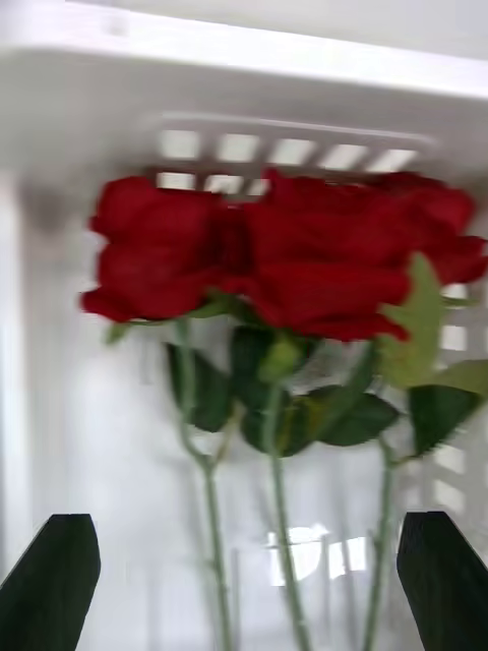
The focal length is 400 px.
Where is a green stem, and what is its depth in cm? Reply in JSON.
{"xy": [304, 634], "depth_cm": 25.3}
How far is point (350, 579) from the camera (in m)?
0.262
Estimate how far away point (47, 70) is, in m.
0.124
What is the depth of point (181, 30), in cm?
12.4
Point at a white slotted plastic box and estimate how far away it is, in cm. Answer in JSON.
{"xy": [75, 100], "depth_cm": 13.7}
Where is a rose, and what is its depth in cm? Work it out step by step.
Location: (153, 254)
Edges: (156, 318), (170, 189)
Span in pixels = sqrt((170 - 156)^2 + (318 - 189)^2) = 130 px
Actual span ≈ 5.8 cm
Depth = focal length * actual span / span in pixels = 400 * 5.8 / 130 = 17.8 cm
